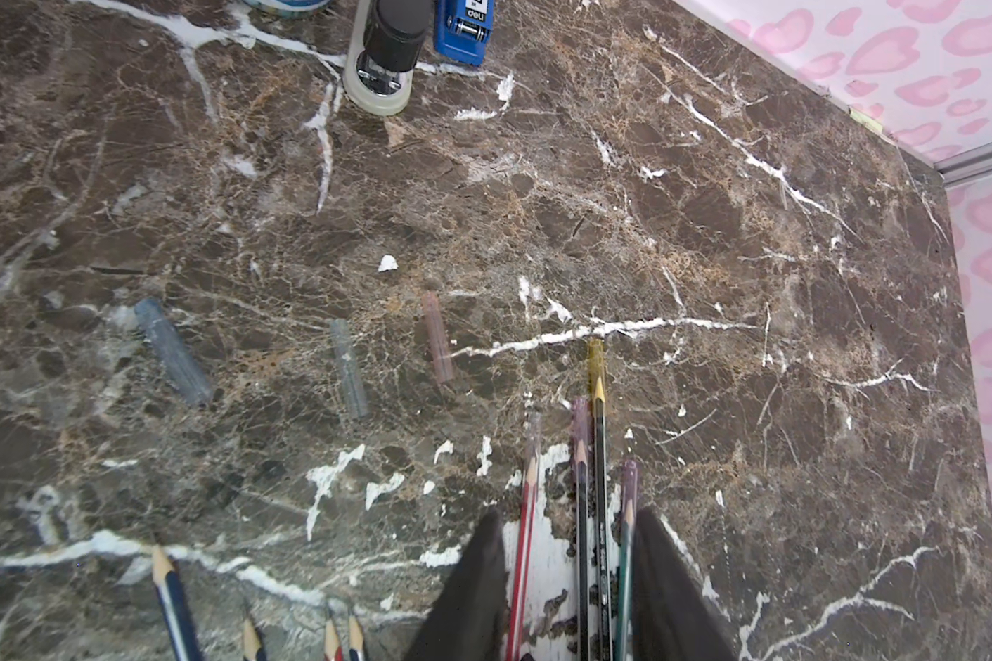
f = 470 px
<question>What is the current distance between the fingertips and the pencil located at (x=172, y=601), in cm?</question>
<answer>Roughly 20.2 cm.</answer>
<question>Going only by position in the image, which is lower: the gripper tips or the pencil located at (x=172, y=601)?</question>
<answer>The pencil located at (x=172, y=601).</answer>
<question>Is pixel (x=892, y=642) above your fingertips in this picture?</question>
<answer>No.</answer>
